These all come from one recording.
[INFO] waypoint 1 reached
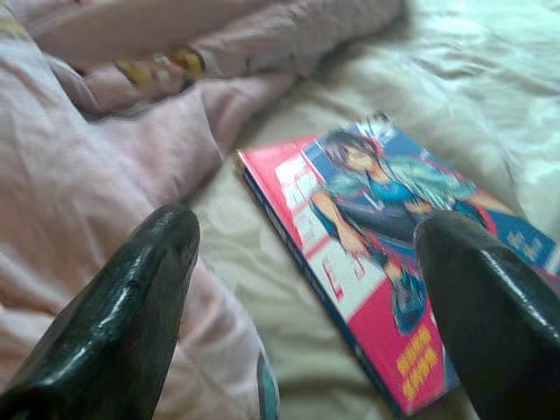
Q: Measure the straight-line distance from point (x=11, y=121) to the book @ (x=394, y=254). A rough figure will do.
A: Point (x=11, y=121) and the book @ (x=394, y=254) sit about 22 cm from each other.
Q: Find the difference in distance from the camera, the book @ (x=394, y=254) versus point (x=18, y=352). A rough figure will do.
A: The distance from the camera to the book @ (x=394, y=254) minus the distance to point (x=18, y=352) comes out to 9 cm.
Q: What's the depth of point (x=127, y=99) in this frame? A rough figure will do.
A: From the viewpoint of this photo, point (x=127, y=99) is 29 cm away.
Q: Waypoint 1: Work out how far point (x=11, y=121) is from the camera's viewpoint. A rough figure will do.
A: Point (x=11, y=121) is at a depth of 18 cm.
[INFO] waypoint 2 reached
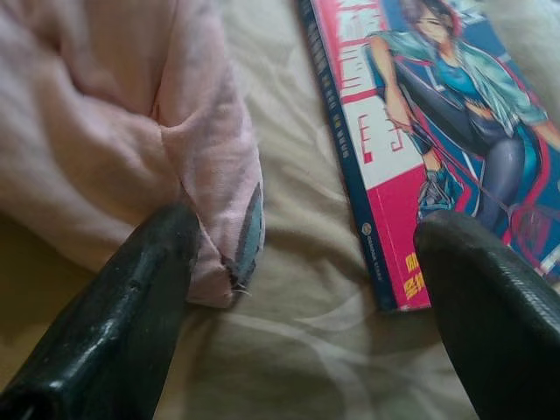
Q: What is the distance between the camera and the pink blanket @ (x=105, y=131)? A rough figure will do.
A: The pink blanket @ (x=105, y=131) appears at a camera distance of 9 cm.
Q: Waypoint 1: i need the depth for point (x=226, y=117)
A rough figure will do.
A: The distance from the camera to point (x=226, y=117) is 29 cm.
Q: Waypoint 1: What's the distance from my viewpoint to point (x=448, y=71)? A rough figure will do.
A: The z-distance from the camera to point (x=448, y=71) is 41 cm.
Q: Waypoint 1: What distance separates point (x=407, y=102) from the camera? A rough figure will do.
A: Point (x=407, y=102) is at a depth of 35 cm.
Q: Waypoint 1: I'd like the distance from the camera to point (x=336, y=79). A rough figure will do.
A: The camera's distance to point (x=336, y=79) comes out to 38 cm.
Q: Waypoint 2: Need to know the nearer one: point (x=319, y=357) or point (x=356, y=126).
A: Between point (x=319, y=357) and point (x=356, y=126), the one more in the foreground is point (x=319, y=357).
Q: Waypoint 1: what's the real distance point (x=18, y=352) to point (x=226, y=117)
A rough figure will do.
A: The distance from point (x=18, y=352) to point (x=226, y=117) is 22 cm.
